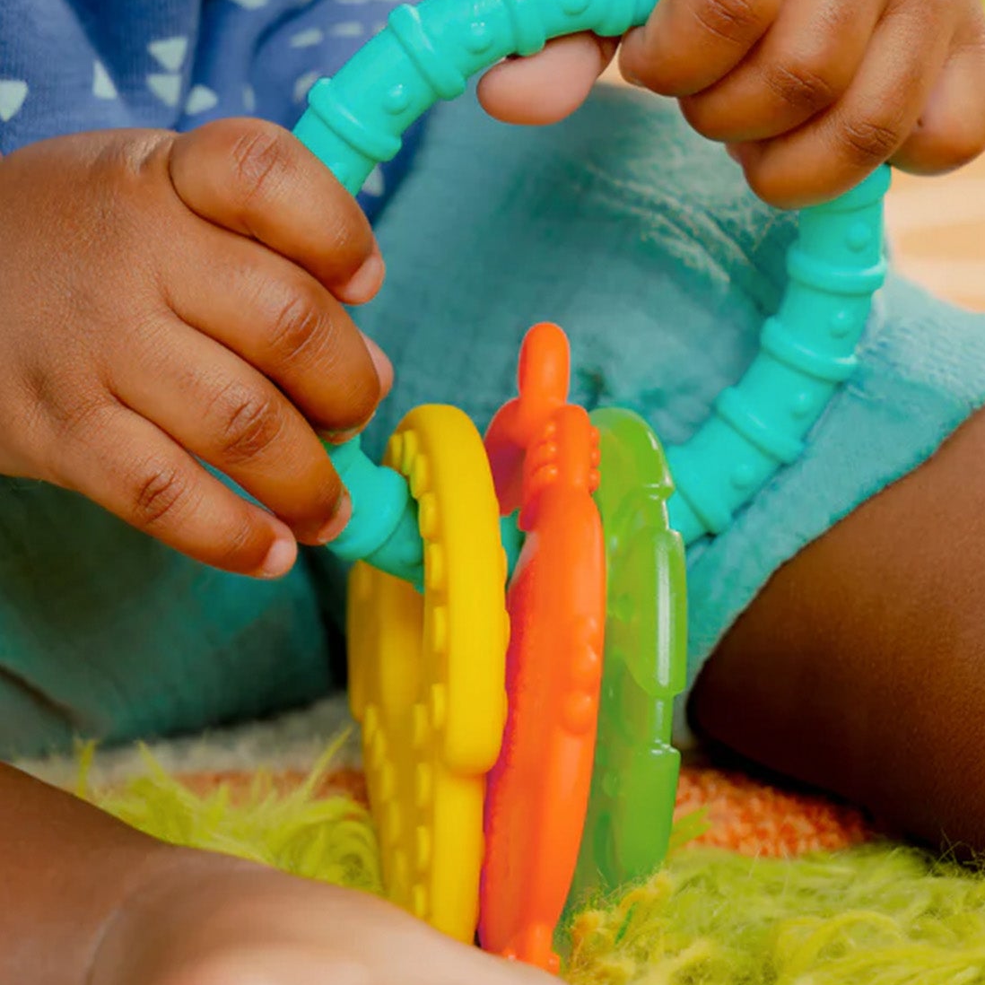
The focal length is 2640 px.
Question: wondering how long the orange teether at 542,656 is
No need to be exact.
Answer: Roughly 75 millimeters

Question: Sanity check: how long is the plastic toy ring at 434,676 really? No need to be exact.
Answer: Roughly 61 millimeters

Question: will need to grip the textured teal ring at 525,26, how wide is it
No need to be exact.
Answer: Roughly 77 millimeters

